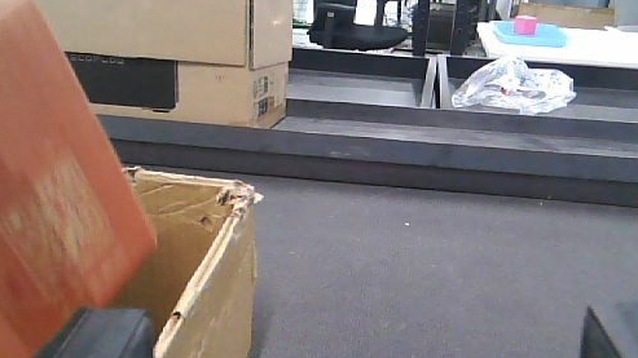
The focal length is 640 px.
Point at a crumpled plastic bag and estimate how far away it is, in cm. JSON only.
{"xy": [517, 85], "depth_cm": 160.5}
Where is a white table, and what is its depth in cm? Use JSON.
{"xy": [630, 45], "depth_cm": 218.0}
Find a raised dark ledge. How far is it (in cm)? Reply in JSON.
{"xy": [463, 144], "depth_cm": 90.5}
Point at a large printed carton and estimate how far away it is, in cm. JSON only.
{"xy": [114, 27], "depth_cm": 91.9}
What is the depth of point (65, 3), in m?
0.910
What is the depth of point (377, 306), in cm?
66.9
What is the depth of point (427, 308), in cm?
67.0
